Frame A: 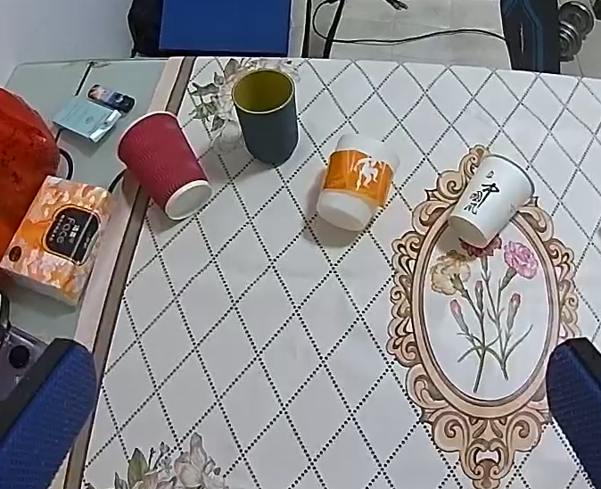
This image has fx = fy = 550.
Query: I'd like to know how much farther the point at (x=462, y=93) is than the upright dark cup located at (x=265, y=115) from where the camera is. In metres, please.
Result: Looks like 0.116 metres.
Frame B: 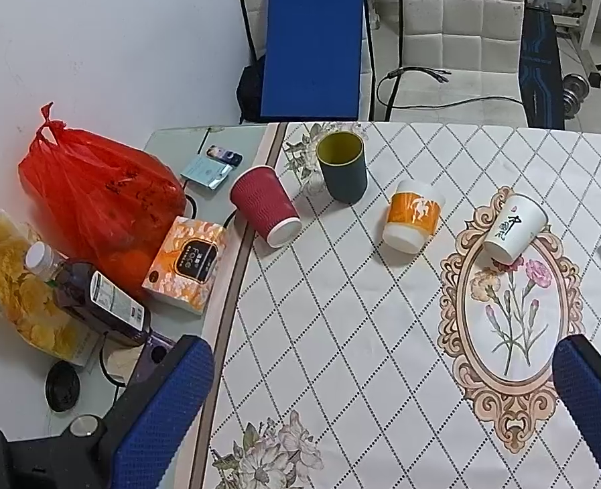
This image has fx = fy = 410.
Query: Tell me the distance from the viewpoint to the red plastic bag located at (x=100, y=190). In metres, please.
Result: Looks like 0.564 metres.
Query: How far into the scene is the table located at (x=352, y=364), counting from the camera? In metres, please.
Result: 0.521 metres, roughly.
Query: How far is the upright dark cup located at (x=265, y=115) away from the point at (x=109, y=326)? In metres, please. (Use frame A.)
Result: approx 0.285 metres
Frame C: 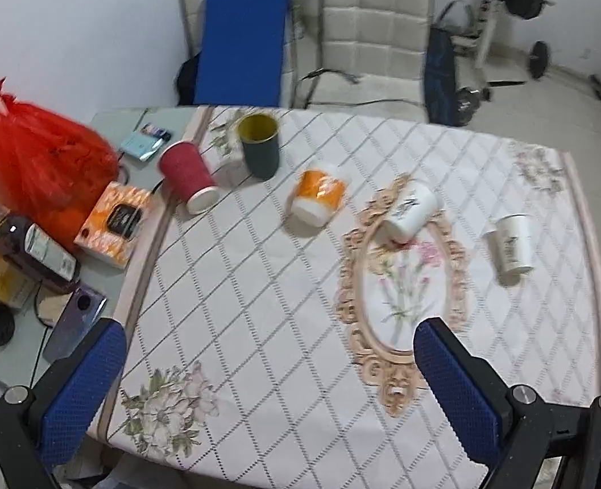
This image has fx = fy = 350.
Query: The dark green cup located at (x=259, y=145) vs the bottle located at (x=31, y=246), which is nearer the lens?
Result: The bottle is closer.
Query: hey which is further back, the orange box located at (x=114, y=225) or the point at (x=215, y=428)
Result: My answer is the orange box located at (x=114, y=225).
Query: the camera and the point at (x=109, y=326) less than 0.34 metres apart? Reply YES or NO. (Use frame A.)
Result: NO.
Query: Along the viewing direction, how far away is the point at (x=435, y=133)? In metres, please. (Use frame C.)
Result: Its depth is about 0.649 metres.
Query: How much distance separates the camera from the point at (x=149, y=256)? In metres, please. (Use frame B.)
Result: I'd estimate 0.630 metres.
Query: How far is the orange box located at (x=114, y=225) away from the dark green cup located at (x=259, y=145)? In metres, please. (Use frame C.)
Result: approx 0.272 metres
